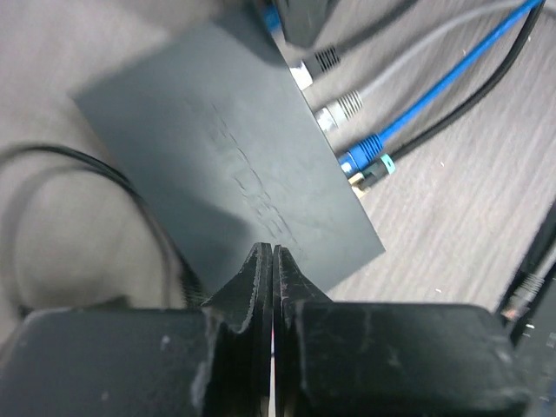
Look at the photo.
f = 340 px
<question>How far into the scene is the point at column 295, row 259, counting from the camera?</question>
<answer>Approx. 192 millimeters.</answer>
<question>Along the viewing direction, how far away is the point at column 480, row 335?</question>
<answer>Approx. 32 millimeters.</answer>
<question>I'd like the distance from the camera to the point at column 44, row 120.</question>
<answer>Approx. 173 millimeters.</answer>
